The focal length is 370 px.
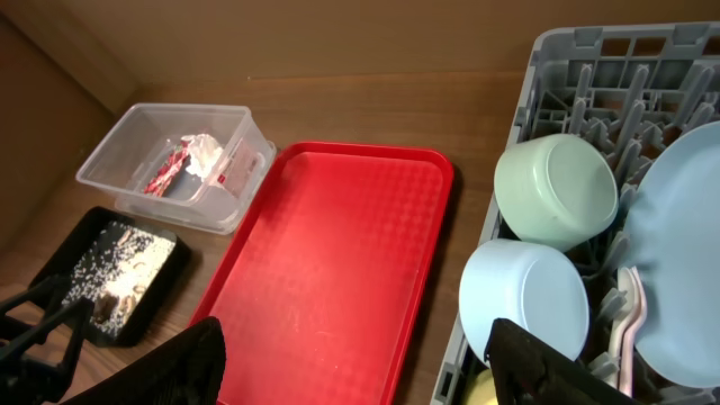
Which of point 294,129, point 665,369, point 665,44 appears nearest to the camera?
point 665,369

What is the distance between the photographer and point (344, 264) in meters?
0.484

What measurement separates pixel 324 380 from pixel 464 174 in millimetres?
315

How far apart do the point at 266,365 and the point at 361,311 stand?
0.136 metres

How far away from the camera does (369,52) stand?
629 millimetres

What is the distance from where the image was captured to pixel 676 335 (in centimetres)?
28.8

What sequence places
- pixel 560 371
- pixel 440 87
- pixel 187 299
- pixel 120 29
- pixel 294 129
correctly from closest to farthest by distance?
pixel 560 371 → pixel 187 299 → pixel 440 87 → pixel 294 129 → pixel 120 29

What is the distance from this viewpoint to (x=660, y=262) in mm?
318

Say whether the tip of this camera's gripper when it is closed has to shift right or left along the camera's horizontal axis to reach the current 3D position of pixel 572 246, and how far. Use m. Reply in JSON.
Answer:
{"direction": "right", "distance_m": 0.199}

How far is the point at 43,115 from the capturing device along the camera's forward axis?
802mm

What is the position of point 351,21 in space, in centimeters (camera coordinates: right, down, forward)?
(-0.7, -29.0, 58.5)

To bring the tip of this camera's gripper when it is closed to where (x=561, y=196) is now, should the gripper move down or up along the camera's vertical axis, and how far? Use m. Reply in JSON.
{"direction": "up", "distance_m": 0.040}

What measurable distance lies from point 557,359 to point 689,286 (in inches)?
12.74

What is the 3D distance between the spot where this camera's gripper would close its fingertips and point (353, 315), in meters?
0.364

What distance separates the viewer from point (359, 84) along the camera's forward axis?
673 mm

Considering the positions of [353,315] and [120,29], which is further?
[120,29]

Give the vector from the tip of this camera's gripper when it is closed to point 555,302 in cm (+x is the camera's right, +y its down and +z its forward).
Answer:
(15.8, 4.5, 19.3)

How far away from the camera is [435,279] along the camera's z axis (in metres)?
0.437

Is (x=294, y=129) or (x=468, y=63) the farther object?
(x=294, y=129)

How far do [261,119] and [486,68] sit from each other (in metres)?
0.420

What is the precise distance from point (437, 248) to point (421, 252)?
0.81 inches

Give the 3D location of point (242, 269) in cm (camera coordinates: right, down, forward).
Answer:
(-16.8, 9.9, 53.7)

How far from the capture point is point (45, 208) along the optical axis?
79.8 cm

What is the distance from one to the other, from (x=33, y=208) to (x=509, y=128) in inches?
38.58

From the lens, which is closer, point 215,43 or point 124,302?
point 124,302

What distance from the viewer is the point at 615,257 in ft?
1.083

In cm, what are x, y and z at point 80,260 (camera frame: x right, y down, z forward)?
(-50.7, 10.7, 66.4)
